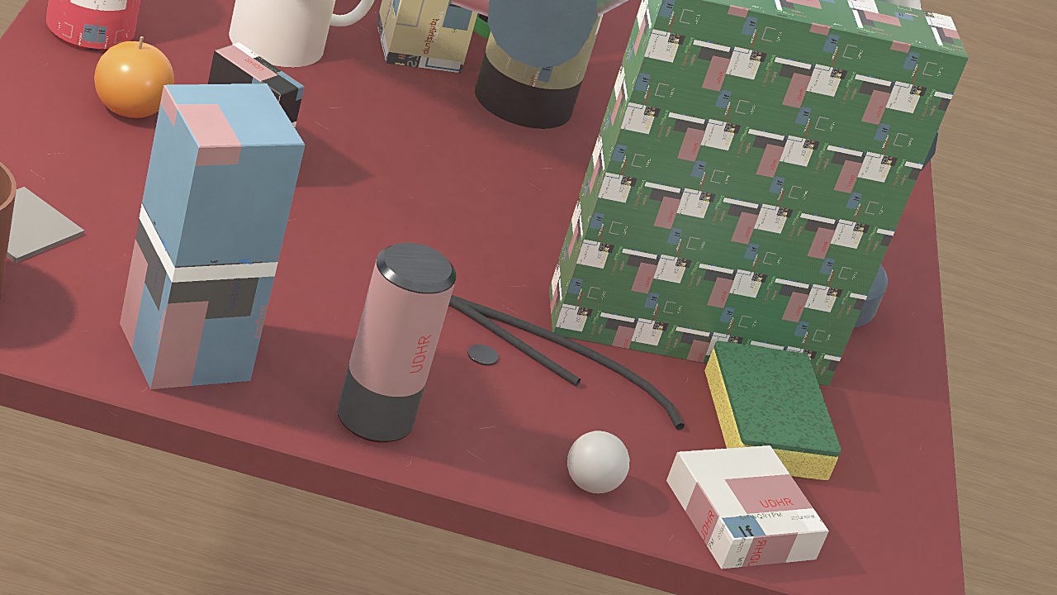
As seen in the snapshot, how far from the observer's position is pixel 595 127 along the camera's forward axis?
1.867 meters

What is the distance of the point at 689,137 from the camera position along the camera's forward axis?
1500mm

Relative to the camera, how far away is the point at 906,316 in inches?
68.73

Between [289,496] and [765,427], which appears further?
[289,496]

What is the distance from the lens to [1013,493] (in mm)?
2948

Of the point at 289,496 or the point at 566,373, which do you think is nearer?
the point at 566,373

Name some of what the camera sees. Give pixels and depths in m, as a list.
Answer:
- tile (37,226): 1.533 m

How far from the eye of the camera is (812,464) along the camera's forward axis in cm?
152.2

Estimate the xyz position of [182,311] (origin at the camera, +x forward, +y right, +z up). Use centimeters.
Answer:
(139.4, -22.5, -0.9)

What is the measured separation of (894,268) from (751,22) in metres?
0.420

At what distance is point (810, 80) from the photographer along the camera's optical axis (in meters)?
1.477

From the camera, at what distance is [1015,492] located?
2952 millimetres

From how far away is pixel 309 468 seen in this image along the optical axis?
4.643 feet

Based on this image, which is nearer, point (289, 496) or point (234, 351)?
point (234, 351)

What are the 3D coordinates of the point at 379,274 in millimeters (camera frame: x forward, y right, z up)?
(1375, -96, 15)

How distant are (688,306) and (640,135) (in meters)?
0.154

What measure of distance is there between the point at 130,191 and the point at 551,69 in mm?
391

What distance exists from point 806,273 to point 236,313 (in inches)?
16.83
